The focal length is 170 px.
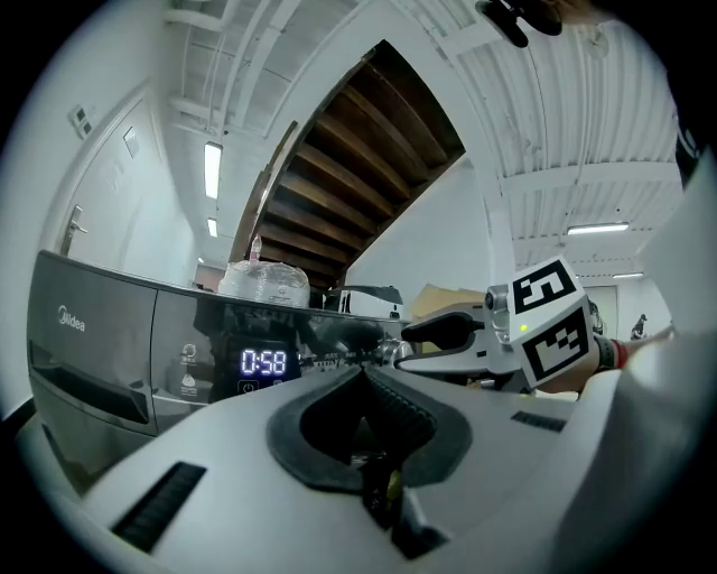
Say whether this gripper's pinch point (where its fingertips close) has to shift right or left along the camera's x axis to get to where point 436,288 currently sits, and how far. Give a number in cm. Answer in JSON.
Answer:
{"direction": "right", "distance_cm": 42.4}

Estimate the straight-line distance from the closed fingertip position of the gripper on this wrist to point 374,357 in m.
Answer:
0.107

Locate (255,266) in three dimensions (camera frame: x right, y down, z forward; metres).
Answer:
(-0.596, -0.105, 0.881)

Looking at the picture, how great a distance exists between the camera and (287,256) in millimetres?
1872

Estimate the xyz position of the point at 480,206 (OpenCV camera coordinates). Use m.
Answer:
(1.084, -0.701, 1.258)

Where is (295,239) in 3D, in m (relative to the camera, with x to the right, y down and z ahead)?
(-0.695, -0.487, 1.725)

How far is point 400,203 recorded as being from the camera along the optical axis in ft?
5.741

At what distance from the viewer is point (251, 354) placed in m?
0.124

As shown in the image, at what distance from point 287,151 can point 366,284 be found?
154.5 centimetres

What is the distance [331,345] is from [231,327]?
9.8cm

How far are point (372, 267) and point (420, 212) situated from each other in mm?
818

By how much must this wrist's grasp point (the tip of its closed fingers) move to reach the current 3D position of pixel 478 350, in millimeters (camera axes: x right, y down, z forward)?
(102, 8, 22)

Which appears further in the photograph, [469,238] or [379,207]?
[379,207]

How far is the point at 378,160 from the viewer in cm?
129.4

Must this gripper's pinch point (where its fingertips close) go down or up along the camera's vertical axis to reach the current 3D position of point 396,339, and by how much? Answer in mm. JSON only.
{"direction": "down", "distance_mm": 27}

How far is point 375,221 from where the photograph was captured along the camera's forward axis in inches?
74.64

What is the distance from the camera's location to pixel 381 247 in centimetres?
193.2

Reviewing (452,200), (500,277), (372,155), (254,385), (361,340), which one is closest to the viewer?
(254,385)

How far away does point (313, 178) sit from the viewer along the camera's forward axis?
1311mm

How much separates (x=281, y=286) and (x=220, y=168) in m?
1.965

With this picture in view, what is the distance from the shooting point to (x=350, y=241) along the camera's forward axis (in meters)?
1.946

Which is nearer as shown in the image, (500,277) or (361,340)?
(361,340)

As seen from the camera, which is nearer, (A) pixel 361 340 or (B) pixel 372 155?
(A) pixel 361 340

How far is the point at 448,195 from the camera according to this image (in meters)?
1.467

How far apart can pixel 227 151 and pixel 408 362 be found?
9.275 ft

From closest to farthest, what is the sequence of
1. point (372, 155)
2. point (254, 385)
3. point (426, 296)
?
1. point (254, 385)
2. point (426, 296)
3. point (372, 155)

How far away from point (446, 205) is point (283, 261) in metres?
1.837
